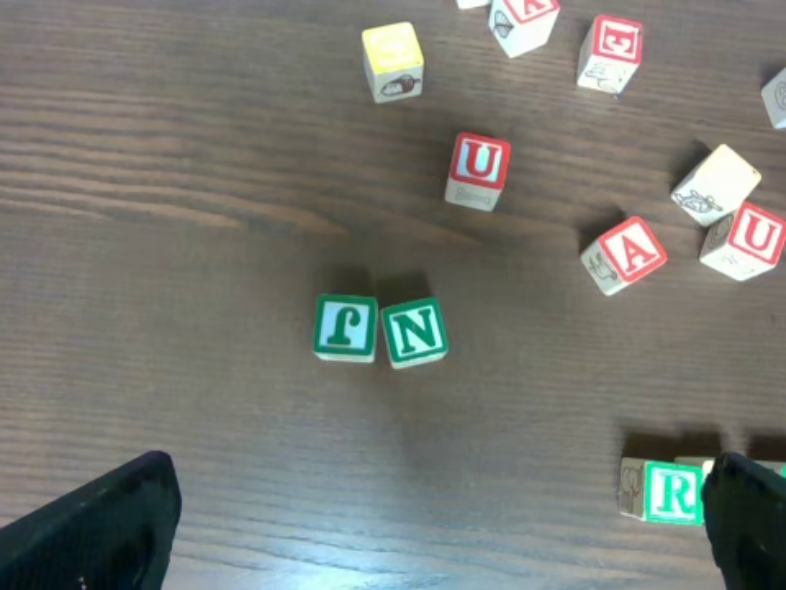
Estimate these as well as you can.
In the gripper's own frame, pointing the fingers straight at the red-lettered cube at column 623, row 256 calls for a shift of 10.1 cm right and 3.5 cm down.
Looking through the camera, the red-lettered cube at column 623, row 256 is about 28.5 cm away.
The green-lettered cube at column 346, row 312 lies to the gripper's left.
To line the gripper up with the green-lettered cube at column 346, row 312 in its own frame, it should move 4.4 cm left and 5.3 cm down.
